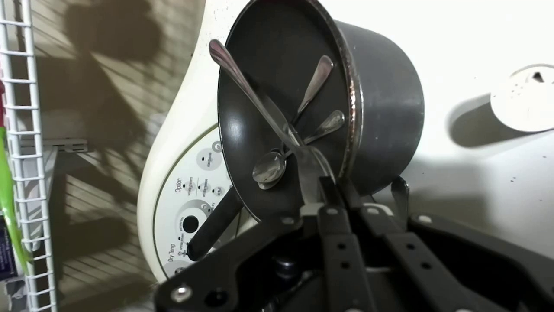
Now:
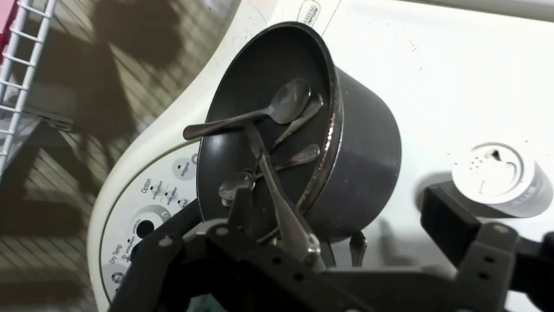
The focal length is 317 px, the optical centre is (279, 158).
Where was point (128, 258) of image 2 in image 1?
[184, 253]
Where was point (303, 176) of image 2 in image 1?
[334, 145]
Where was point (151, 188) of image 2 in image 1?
[184, 186]
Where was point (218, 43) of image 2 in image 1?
[196, 18]
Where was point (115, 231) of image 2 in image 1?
[164, 232]
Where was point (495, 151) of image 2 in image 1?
[536, 73]
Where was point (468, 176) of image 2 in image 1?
[511, 106]
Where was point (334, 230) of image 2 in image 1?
[375, 184]
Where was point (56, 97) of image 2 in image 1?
[62, 122]
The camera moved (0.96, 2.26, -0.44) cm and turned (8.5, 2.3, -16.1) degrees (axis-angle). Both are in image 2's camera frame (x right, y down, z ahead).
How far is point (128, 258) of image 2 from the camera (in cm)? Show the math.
Match in image 1: (184, 253)
Lens distortion: small
With the camera's turn undone = (184, 253) rotated by (-8.5, -2.3, 16.1) degrees = (134, 273)
Shift in y = 273 - 258 = 15 px
Pixels from centre = 273 - 158 = 115 px
Depth = (focal length * move down - pixels from centre * move ahead) / shift = (317 * 2.26 - 115 * (-0.44)) / 15 = (716.42 - (-50.6)) / 15 = 767.02 / 15 = 51.1 cm
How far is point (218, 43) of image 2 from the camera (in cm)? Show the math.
Match in image 1: (196, 18)
Lens distortion: small
With the camera's turn undone = (196, 18) rotated by (-8.5, -2.3, 16.1) degrees = (221, 52)
Shift in y = 52 - 43 = 9 px, too small to triangulate
Depth by eye ~ 75.1 cm
